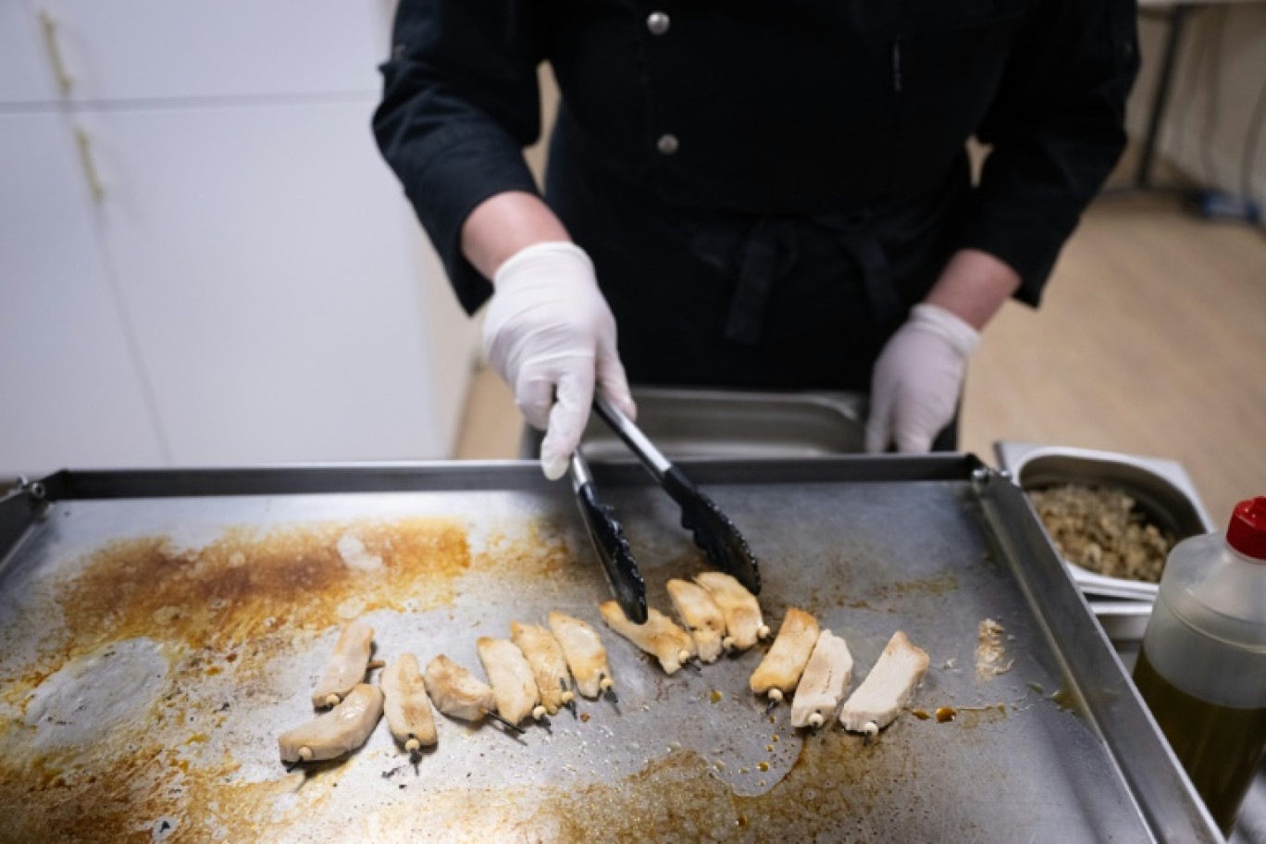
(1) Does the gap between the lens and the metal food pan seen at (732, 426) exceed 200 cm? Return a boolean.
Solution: False
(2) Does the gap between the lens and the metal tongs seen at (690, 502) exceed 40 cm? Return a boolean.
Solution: True
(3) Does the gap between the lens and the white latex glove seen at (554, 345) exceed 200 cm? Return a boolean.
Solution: False
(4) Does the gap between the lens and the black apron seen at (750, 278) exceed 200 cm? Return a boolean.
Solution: False
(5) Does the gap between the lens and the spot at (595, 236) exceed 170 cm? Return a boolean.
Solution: False
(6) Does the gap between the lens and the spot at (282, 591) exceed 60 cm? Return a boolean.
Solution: True
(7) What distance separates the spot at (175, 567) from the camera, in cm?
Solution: 89.9 cm
